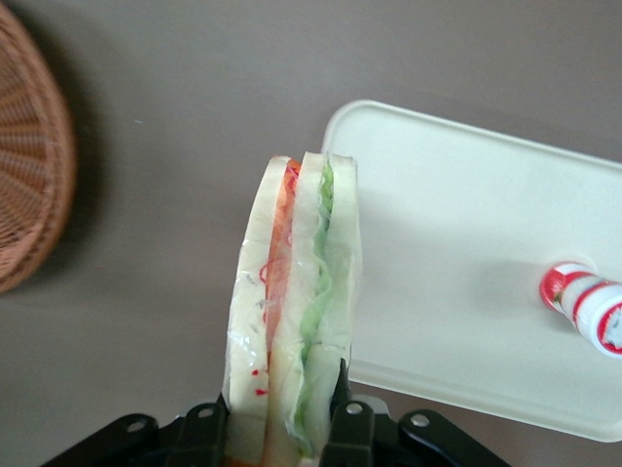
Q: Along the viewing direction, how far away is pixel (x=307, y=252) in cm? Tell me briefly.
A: About 15.9 centimeters.
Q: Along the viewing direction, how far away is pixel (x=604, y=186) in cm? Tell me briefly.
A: About 33.0 centimeters.
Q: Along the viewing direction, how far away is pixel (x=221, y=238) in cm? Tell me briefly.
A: About 36.8 centimeters.
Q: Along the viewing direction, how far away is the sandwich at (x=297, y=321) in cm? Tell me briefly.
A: About 13.8 centimeters.
